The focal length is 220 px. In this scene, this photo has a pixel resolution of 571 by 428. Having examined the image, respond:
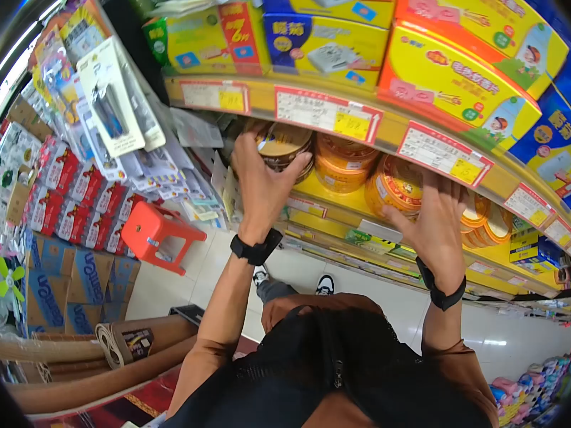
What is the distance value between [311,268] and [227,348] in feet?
3.353

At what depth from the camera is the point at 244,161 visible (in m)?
0.317

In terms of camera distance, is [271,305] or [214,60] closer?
[214,60]

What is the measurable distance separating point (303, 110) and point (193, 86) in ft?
0.417

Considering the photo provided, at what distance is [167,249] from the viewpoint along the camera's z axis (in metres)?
1.451

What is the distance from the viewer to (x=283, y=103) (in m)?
0.182

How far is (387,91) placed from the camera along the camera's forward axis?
13.8cm

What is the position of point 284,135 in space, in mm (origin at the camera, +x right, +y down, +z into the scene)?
(-1, -121, 326)

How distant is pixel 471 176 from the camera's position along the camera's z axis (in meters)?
0.149

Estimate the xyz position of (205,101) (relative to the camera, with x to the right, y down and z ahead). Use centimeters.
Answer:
(-8.9, -12.3, 20.7)

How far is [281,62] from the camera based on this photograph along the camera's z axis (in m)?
0.153

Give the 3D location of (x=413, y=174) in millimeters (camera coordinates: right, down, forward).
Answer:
(197, -60, 292)

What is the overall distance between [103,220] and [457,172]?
1.522m

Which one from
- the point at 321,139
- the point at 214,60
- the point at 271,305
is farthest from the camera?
the point at 271,305

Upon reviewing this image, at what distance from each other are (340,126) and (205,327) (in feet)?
1.116

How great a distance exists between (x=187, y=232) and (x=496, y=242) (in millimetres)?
1435

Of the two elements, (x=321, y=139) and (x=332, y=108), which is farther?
(x=321, y=139)

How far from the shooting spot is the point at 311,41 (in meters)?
0.126

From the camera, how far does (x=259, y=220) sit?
316 mm

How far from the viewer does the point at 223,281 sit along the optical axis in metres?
0.317

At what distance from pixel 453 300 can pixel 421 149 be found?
0.214 metres

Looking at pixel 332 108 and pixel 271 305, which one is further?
pixel 271 305

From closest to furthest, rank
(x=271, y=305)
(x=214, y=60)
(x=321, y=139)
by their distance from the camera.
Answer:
(x=214, y=60) → (x=321, y=139) → (x=271, y=305)
